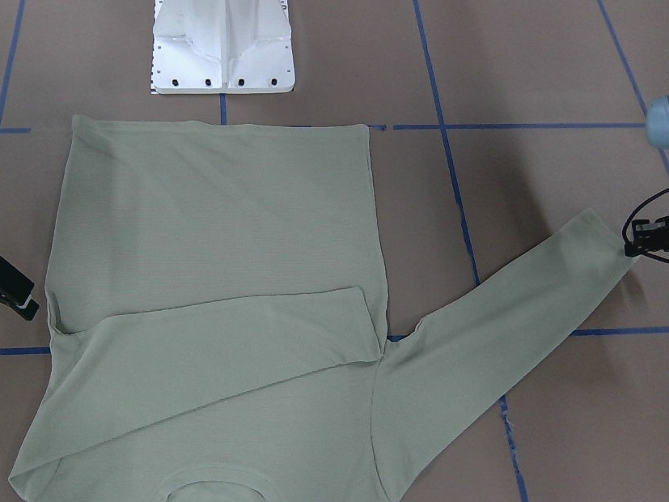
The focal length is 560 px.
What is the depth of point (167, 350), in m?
0.821
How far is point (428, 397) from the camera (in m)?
0.812
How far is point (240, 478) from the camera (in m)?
0.752
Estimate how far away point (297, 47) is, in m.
1.078
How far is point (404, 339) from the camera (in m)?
0.833
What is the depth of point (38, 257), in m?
0.879
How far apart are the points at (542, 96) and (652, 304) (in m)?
0.433
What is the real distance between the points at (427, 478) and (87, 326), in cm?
53.2
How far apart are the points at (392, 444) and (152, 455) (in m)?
0.332
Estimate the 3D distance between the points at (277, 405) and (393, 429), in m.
0.167
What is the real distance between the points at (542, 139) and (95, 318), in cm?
84.2
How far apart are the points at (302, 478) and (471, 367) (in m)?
0.301
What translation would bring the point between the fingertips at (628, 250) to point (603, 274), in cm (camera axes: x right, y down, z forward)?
-5.1, 4.0, -1.6
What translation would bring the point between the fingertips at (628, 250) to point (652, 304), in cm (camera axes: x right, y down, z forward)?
1.7, 8.6, -3.4
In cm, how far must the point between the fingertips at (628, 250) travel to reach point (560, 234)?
11.2
